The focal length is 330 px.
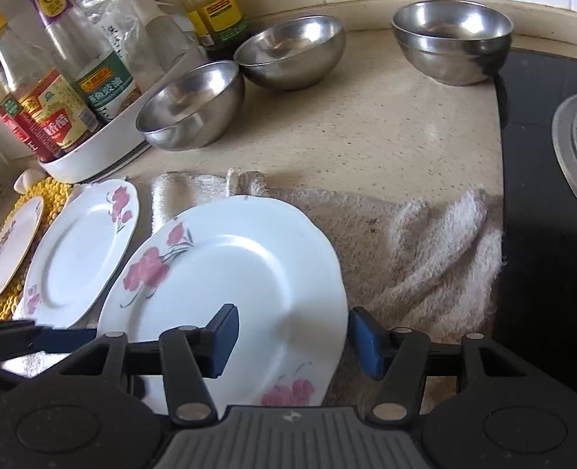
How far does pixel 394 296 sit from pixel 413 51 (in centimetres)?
21.1

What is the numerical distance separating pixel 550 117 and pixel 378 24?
0.839 ft

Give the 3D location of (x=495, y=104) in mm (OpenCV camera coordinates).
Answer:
(171, -108, 224)

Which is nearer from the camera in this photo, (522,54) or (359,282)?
(359,282)

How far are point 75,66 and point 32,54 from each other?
0.195ft

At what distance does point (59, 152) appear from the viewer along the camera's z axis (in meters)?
0.354

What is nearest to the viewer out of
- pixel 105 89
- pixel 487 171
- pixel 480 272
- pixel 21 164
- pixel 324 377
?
pixel 324 377

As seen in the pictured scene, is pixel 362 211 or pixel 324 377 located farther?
pixel 362 211

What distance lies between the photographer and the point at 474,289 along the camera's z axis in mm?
138

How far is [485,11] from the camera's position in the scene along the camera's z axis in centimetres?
21.3

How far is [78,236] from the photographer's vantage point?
299 millimetres

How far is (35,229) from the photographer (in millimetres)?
315

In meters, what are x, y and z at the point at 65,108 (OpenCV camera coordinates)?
(-0.251, -0.142, 0.295)

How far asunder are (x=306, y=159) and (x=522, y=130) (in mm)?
172

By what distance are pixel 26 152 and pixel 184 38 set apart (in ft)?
1.256

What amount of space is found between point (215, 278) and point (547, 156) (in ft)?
0.761

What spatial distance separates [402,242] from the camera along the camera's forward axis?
0.176 metres

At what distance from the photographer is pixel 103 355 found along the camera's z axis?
78 millimetres

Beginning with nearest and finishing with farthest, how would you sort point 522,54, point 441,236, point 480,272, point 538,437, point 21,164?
point 538,437, point 480,272, point 441,236, point 522,54, point 21,164

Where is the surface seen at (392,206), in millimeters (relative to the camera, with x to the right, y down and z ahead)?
(64, -17, 200)

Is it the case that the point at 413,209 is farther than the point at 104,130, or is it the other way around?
the point at 104,130

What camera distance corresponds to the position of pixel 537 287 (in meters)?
0.135

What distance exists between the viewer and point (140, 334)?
17.7 centimetres
